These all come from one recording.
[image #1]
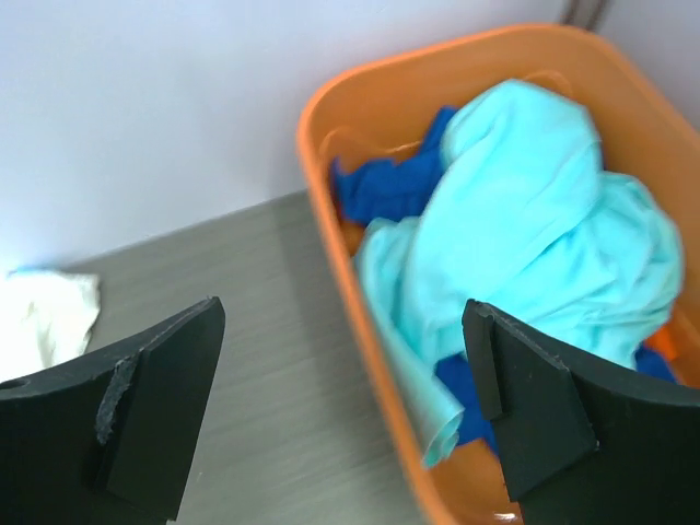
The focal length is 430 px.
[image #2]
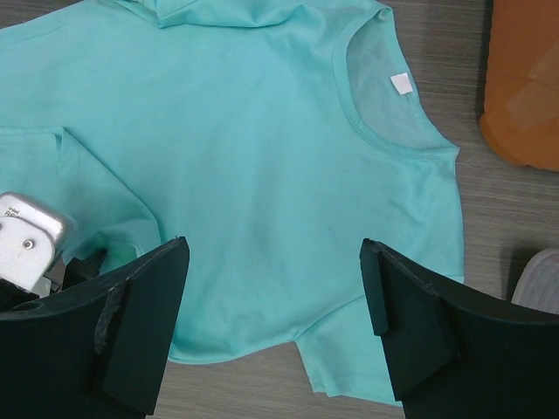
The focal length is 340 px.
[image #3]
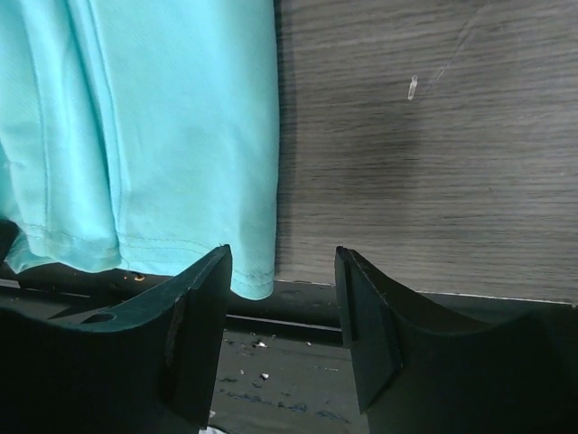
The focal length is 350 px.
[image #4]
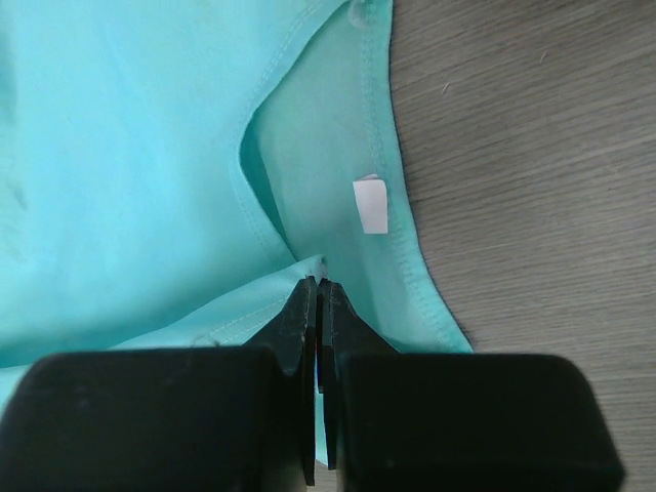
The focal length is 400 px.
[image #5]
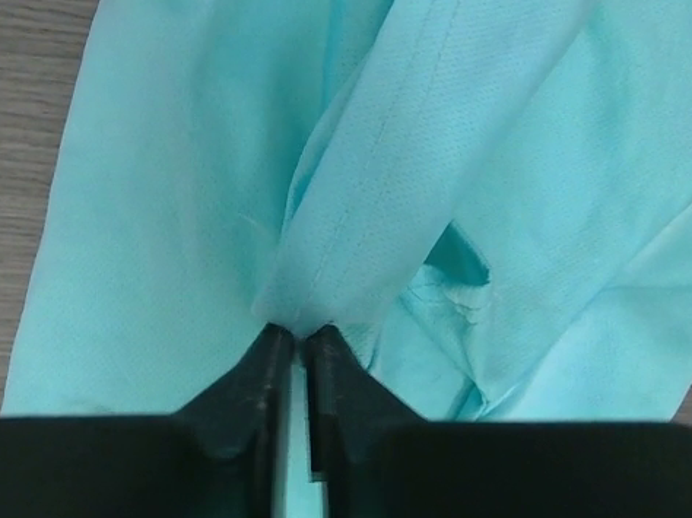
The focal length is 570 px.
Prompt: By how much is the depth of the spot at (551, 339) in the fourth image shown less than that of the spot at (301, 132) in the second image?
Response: 18.3 centimetres

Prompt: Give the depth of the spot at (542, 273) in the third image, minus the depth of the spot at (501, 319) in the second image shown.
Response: 8.4 centimetres

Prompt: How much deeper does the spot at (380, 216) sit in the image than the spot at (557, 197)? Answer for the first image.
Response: 6.9 centimetres

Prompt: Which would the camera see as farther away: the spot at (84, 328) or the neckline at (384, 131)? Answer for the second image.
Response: the neckline at (384, 131)

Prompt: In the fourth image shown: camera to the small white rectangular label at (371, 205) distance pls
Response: 19.7 centimetres

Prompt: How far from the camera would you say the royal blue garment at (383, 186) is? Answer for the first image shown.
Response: 41.2 centimetres

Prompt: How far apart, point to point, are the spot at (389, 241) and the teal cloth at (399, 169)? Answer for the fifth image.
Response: 1.8 centimetres

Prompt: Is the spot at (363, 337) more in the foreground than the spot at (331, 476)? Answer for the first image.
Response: yes

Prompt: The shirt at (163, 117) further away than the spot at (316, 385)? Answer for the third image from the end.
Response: no

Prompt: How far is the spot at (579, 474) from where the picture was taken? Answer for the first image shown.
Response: 7.9 centimetres

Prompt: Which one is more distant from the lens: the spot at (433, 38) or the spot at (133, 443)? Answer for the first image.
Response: the spot at (433, 38)

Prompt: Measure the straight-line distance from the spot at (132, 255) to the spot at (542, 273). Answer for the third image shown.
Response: 20.9 centimetres

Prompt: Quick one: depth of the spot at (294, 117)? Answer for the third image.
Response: 15.4 centimetres

